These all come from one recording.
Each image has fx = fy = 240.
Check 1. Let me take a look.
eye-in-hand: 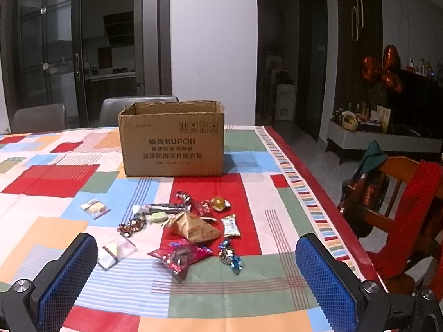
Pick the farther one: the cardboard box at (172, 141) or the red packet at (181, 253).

The cardboard box

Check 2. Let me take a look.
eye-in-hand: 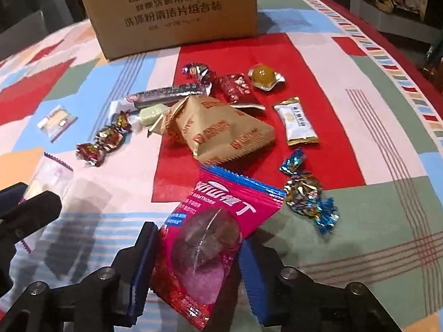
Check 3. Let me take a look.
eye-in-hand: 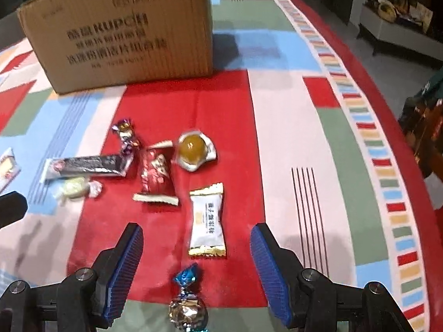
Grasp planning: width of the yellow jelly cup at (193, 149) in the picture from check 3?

3.8 cm

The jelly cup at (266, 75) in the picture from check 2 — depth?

22.0 cm

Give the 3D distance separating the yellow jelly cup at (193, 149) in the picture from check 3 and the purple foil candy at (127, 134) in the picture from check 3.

6.6 cm

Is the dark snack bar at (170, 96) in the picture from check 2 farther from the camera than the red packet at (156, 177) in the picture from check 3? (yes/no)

Yes

